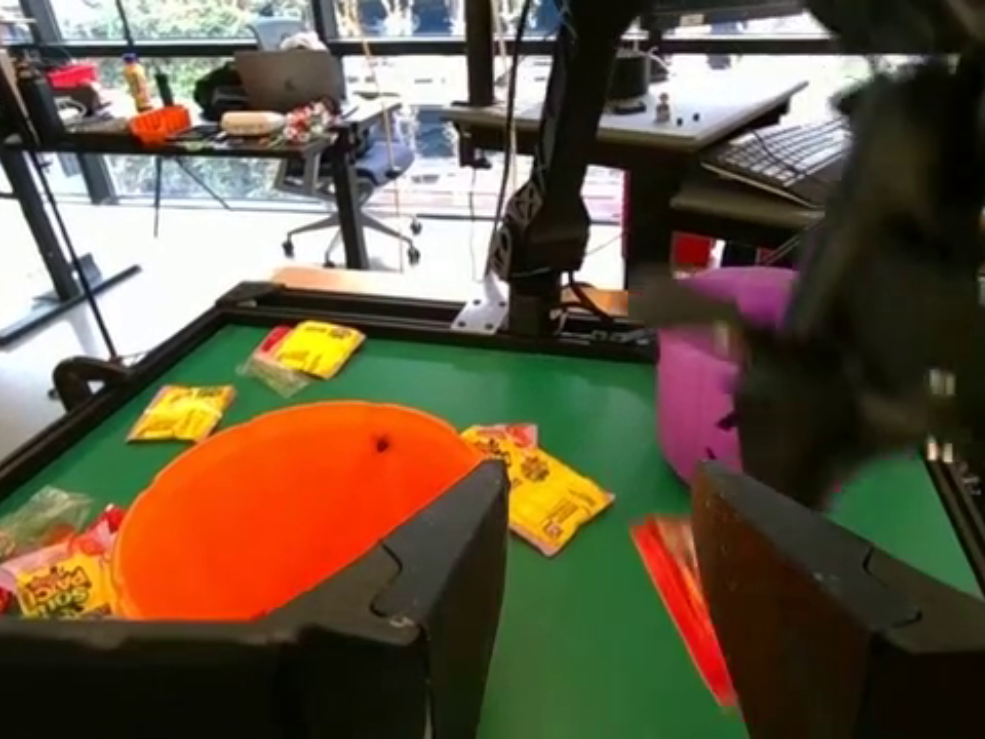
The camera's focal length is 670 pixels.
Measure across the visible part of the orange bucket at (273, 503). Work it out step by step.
True size ≈ 16.7 cm
Edges: (120, 596), (423, 415)
Size in pixels = √((423 − 120)² + (596 − 415)²) = 353 px
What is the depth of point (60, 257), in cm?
276.8
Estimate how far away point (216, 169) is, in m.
3.576
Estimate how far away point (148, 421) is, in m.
0.594
